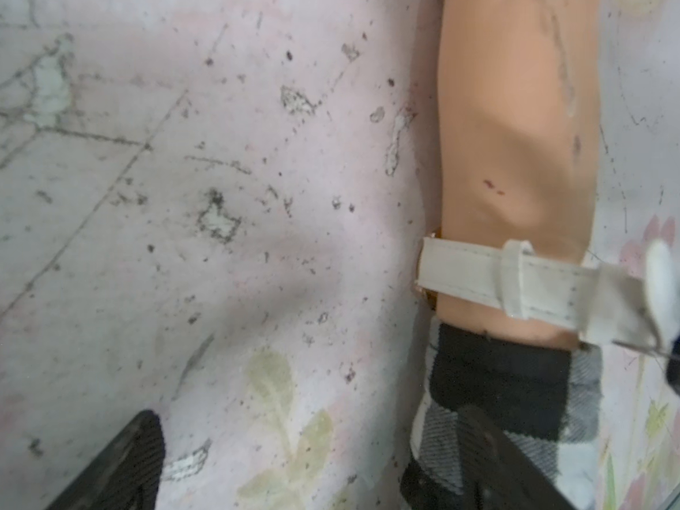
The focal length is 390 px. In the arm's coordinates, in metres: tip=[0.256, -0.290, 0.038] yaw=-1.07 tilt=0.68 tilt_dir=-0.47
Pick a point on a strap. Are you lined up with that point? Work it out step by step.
Strap: at (577, 303)
Going straight down, the gripper lands at: (267, 388)
Offset right in the picture ≈ 0.068 m
Offset up in the picture ≈ 0.027 m
Picture right, in the arm's axes = (cos(yaw), sin(yaw)) = (cos(-1.07), sin(-1.07)) = (0.480, -0.877)
Picture up, in the arm's axes = (-sin(yaw), cos(yaw)) = (0.877, 0.480)
Move = offset right × picture right + offset up × picture up = 0.068 × (0.480, -0.877) + 0.027 × (0.877, 0.480) = (0.056, -0.047) m
Target = tip + move = (0.256, -0.290) + (0.056, -0.047) = (0.312, -0.337) m
Length of the move = √(0.056² + (-0.047)²) = 0.073 m
Lined up (within 0.02 m)? 0.073 ≥ 0.02, so no
